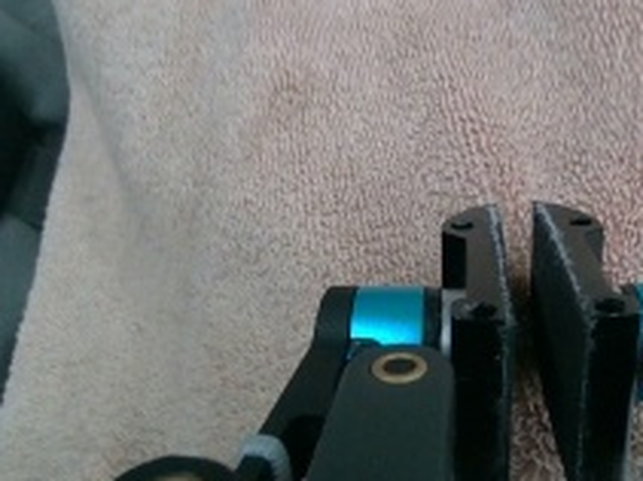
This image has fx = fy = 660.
The depth at point (1, 150) is 29.2 centimeters.
The camera's distance to point (556, 299) comes out to 8.9 centimeters.
Seen from the camera, point (71, 269) lies at a depth of 19.5 centimeters.
The additional distance from the camera to point (461, 120), beyond point (473, 327), is 7.1 centimeters.
The distance from the camera to point (239, 263) is 15.3 centimeters.
Seen from the camera, point (358, 406) lies at a depth of 6.6 centimeters.
Point (358, 406) and point (1, 150) sit about 26.6 centimeters from each other.
